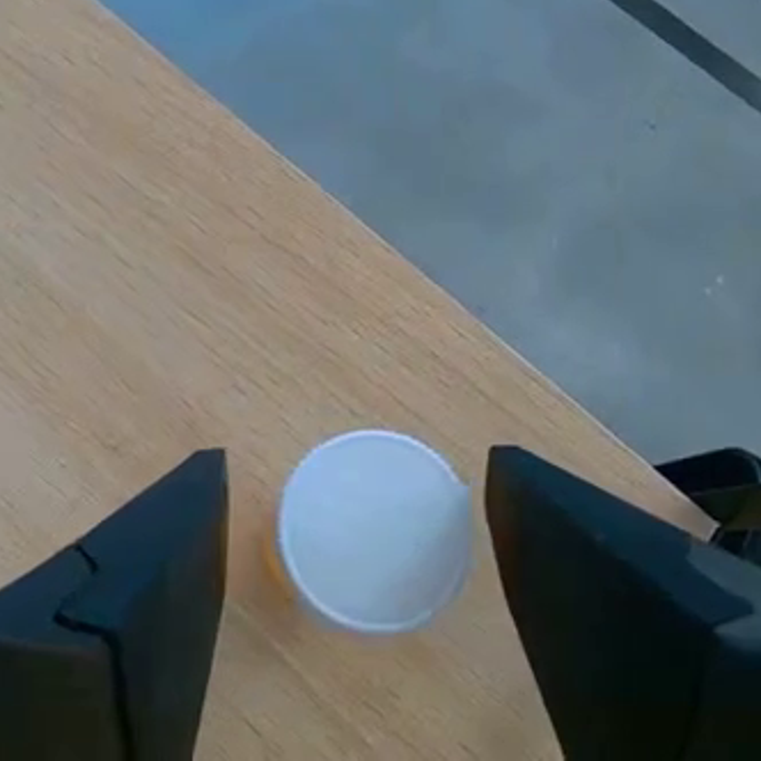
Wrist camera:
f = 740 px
how far from the white cap at (374, 530) are the gripper tips right now
(in centimeters)
1.4

